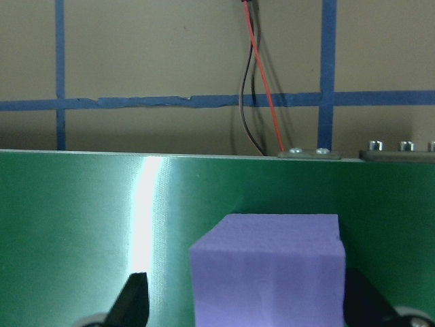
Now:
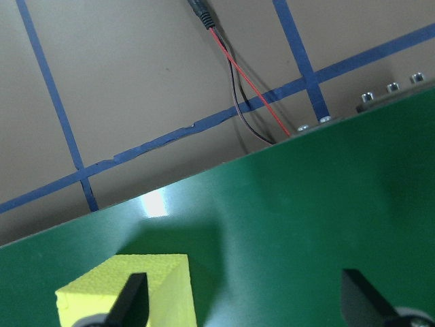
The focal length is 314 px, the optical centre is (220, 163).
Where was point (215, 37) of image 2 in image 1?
[246, 14]
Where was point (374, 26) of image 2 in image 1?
[417, 68]
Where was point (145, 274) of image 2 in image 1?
on the gripper
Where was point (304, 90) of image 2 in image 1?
[316, 107]
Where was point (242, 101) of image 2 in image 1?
[249, 93]
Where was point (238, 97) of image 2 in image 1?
[245, 87]
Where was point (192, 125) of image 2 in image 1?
[188, 98]
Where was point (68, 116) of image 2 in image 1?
[66, 37]
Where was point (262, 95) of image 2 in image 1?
[271, 95]
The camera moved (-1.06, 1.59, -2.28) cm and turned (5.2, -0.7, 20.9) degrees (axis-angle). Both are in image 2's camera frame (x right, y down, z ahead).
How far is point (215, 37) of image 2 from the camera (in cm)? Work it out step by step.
Match in image 1: (246, 14)
Lens distortion: small
Corrected for the turn = (246, 14) rotated by (-5.2, 0.7, -20.9) degrees = (201, 47)
Disparity in x = 201 - 215 = -14 px
Pixels from centre = 201 - 220 = -19 px
Depth = (focal length · move right - pixels from centre · move ahead) / disparity = (314 · (-1.06) - (-19) · (-2.28)) / (-14) = (-332.84 - 43.32) / (-14) = -376.16 / (-14) = 26.9 cm
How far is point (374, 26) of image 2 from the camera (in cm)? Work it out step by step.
Match in image 1: (417, 68)
Lens distortion: small
Corrected for the turn = (417, 68) rotated by (-5.2, 0.7, -20.9) degrees = (375, 35)
Disparity in y = 35 - 26 = 9 px, too small to triangulate
Depth by eye ≈ 24.1 cm
